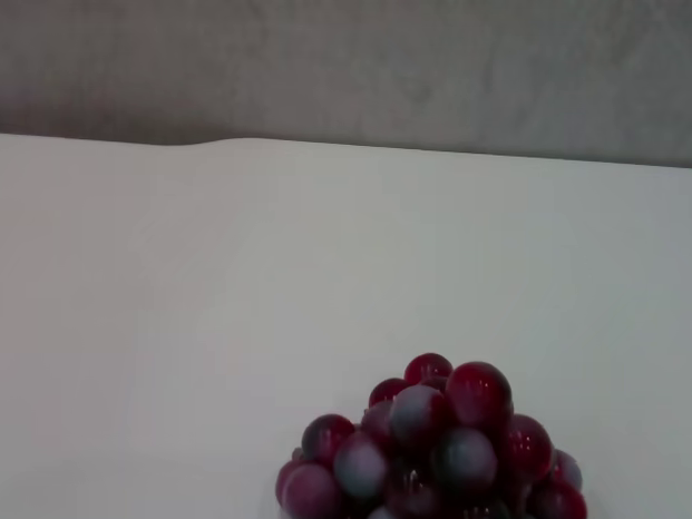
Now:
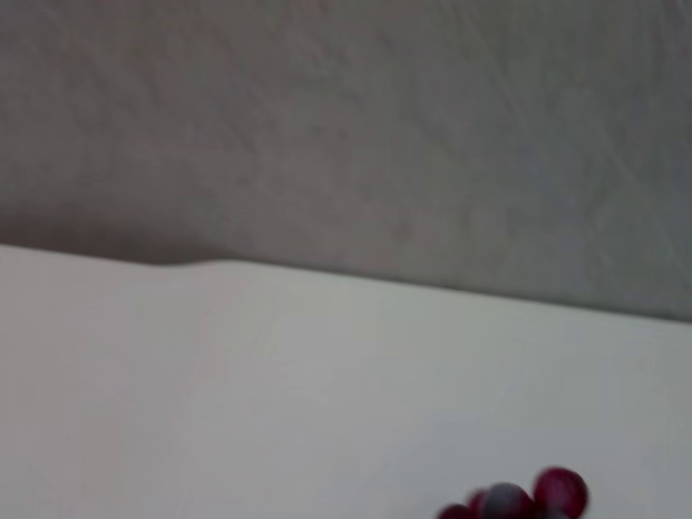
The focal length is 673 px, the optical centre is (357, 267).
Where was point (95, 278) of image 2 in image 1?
[106, 162]
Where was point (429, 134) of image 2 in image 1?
out of view
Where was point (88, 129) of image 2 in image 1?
[83, 2]
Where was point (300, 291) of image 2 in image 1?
[315, 162]
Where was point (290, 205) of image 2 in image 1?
[298, 72]
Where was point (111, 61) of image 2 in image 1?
out of view
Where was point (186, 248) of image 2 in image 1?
[195, 128]
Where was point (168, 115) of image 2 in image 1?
out of view
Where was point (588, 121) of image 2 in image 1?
out of view
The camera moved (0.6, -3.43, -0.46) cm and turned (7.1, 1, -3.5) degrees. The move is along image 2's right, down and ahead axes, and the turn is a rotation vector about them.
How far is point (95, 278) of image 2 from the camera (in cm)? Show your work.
In image 1: (106, 162)
Lens distortion: small
Corrected for the turn = (106, 162) rotated by (-7.1, -1, 3.5) degrees = (100, 230)
Shift in y = 230 - 278 = -48 px
Pixels from centre = 230 - 267 = -37 px
Depth = (focal length · move down - pixels from centre · move ahead) / shift = (673 · (-3.43) - (-37) · (-0.46)) / (-48) = (-2308.39 - 17.02) / (-48) = -2325.41 / (-48) = 48.4 cm
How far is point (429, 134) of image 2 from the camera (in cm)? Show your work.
In image 1: out of view, so can't triangulate
Depth by eye ≈ 44.5 cm
